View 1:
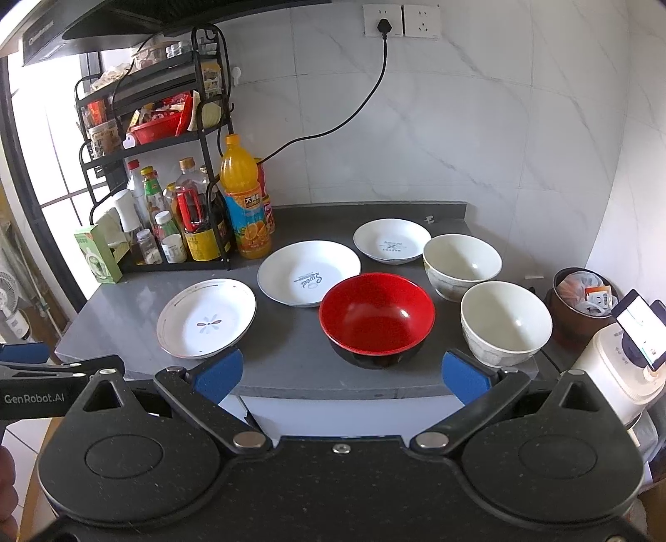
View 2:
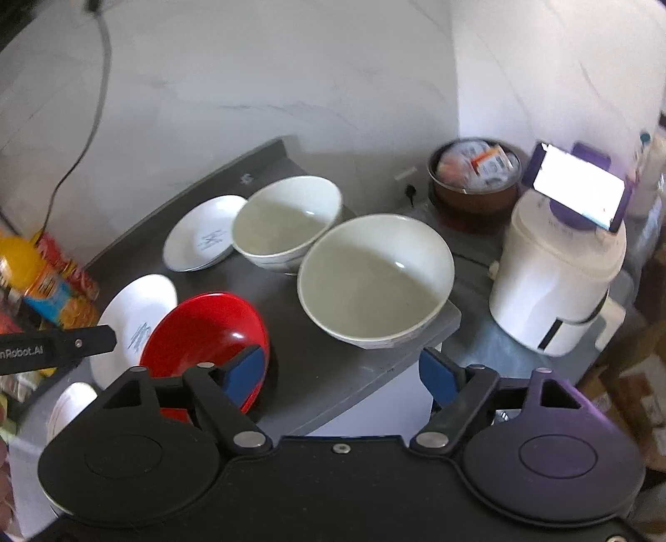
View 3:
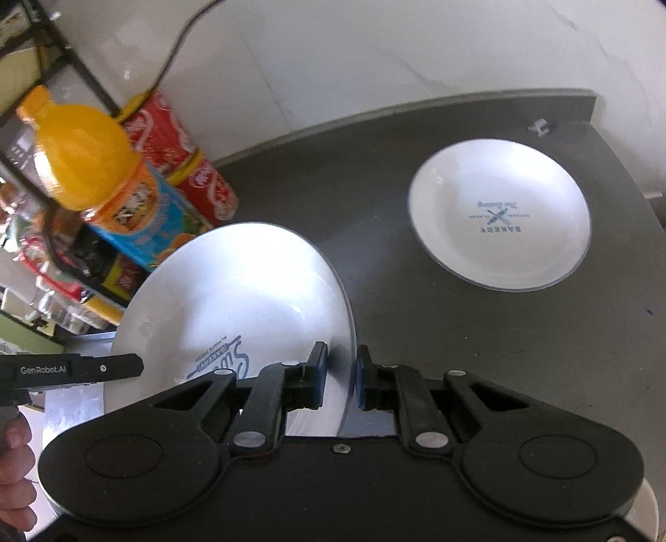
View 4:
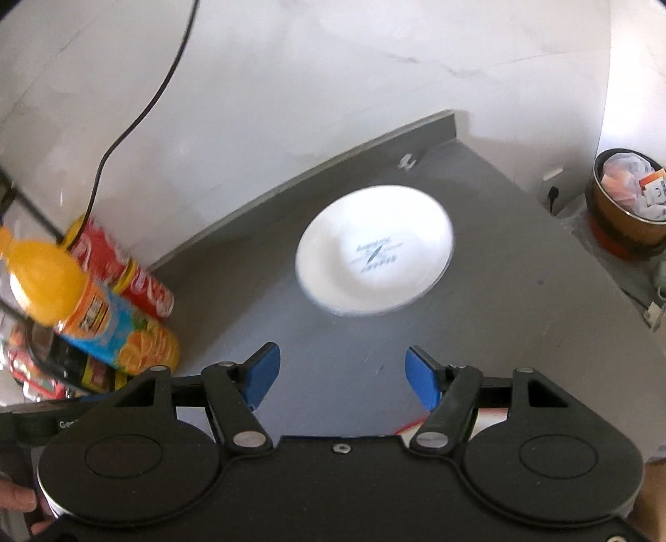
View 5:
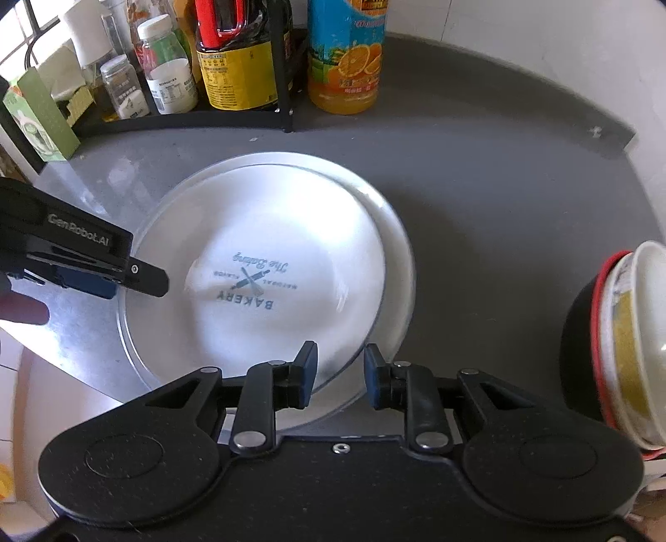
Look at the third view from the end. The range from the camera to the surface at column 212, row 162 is 375 mm.
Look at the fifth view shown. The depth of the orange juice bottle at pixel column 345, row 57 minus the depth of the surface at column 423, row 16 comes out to -67 mm.
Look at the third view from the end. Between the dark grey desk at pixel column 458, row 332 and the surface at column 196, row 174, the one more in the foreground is the dark grey desk at pixel column 458, row 332.
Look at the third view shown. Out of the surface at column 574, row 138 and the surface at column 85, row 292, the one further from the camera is the surface at column 574, row 138.
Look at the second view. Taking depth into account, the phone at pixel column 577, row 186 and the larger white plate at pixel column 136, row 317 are 698 mm apart.
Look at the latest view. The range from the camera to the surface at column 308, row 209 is 216 mm.
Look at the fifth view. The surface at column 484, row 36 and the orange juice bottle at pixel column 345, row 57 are 259 mm apart.
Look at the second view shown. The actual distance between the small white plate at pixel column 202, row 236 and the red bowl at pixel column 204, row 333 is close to 247 mm.
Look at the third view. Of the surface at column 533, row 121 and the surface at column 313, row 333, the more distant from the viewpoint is the surface at column 533, row 121.
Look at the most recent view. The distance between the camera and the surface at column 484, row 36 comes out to 318 mm.
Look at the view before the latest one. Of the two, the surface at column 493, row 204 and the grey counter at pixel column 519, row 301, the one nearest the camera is the grey counter at pixel column 519, row 301.
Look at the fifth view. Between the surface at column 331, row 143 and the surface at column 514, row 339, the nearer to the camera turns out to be the surface at column 514, row 339.
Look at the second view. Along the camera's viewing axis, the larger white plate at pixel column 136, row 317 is 431 mm out.
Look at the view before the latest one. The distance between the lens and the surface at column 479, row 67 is 366 mm.
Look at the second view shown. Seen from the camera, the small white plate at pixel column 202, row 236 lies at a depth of 516 mm.
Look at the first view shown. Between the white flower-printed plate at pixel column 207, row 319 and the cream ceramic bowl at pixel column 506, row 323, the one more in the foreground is the cream ceramic bowl.
